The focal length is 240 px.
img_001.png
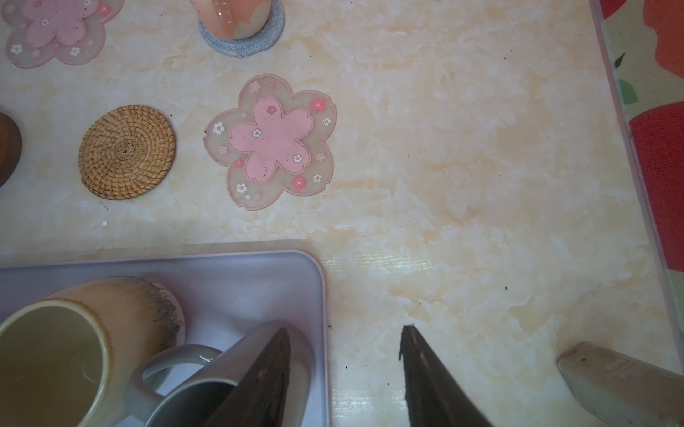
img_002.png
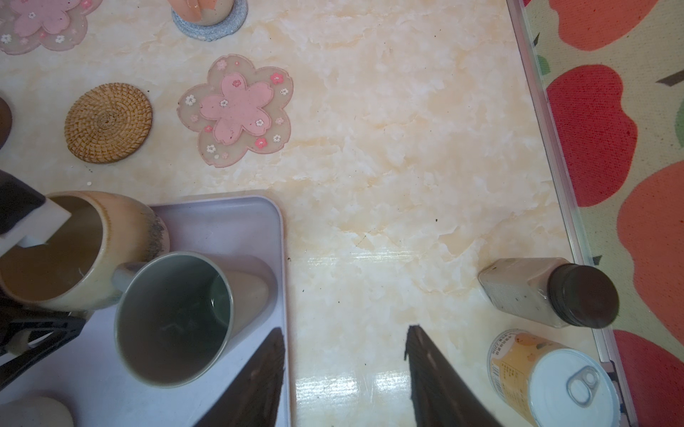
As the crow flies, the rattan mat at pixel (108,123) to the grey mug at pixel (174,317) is 273mm.
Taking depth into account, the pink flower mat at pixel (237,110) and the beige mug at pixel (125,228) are 187mm apart.
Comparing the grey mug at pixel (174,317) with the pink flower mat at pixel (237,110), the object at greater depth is the pink flower mat.
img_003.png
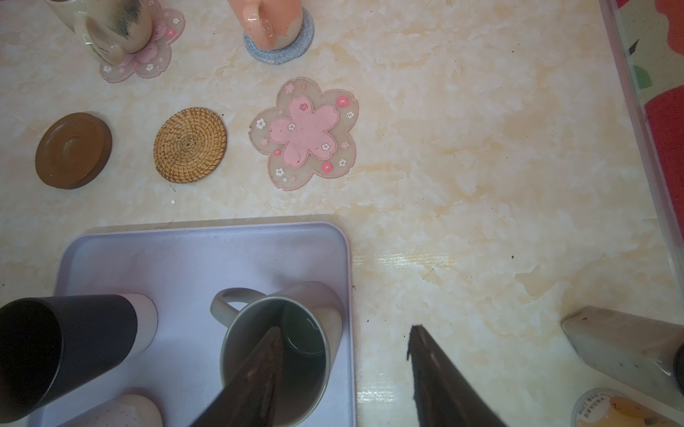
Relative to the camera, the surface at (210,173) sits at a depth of 327mm.
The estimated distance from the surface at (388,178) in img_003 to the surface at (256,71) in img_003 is 249mm.
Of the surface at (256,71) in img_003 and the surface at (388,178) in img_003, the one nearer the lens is the surface at (388,178) in img_003.
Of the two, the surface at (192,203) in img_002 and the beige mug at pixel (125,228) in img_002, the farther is the surface at (192,203) in img_002.
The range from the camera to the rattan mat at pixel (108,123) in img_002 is 311mm.
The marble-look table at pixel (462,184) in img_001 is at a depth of 266mm.
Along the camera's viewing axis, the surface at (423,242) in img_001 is 255mm out.
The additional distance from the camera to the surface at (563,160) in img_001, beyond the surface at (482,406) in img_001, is 43mm.
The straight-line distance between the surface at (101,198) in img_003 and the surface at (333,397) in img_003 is 400mm.
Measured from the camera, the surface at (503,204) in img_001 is 261mm away.
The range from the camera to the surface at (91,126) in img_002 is 309mm.
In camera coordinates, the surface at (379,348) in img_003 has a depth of 267mm.
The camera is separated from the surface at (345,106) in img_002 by 325mm.
